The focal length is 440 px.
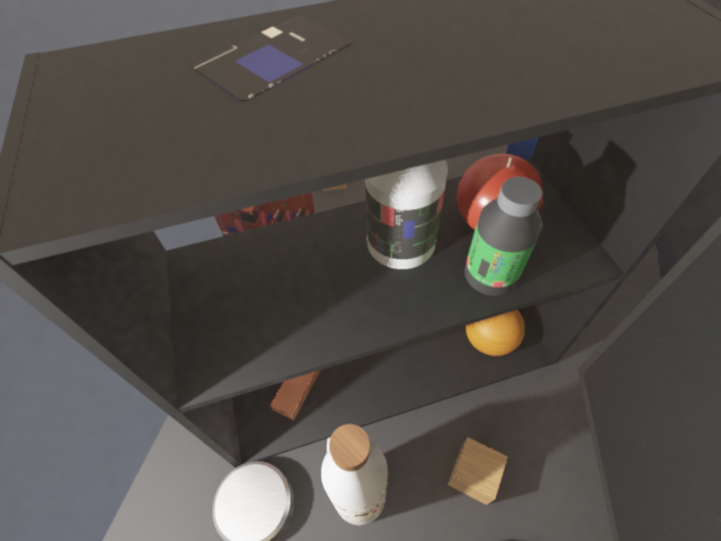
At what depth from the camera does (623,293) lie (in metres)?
0.66

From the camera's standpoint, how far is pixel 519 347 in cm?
60.2

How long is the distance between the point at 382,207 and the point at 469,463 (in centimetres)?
30.6

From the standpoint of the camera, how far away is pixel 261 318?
403 mm

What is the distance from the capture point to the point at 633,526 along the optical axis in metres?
0.33

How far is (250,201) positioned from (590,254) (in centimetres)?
35.8

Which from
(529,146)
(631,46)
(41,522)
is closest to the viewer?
(631,46)

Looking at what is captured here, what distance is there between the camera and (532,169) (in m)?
0.41

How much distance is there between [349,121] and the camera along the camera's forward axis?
233mm

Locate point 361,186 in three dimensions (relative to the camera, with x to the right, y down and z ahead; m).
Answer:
(0.002, -0.154, 0.804)

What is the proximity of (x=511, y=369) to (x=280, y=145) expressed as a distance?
0.48 metres

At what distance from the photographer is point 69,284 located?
0.24 metres

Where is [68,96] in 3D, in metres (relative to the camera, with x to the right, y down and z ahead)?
(-0.169, -0.100, 0.254)

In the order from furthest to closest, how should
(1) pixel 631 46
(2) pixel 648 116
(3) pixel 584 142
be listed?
1. (3) pixel 584 142
2. (2) pixel 648 116
3. (1) pixel 631 46

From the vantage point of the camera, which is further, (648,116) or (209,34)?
(648,116)

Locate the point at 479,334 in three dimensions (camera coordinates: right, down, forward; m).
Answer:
(0.151, 0.082, 0.558)

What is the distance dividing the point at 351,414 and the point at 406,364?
0.10 m

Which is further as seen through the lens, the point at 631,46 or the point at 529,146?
the point at 529,146

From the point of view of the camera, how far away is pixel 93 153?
22.4cm

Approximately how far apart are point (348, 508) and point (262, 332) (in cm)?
17.3

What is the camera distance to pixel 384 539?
1.592ft

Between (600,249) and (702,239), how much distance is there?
165mm

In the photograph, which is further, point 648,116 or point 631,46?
point 648,116
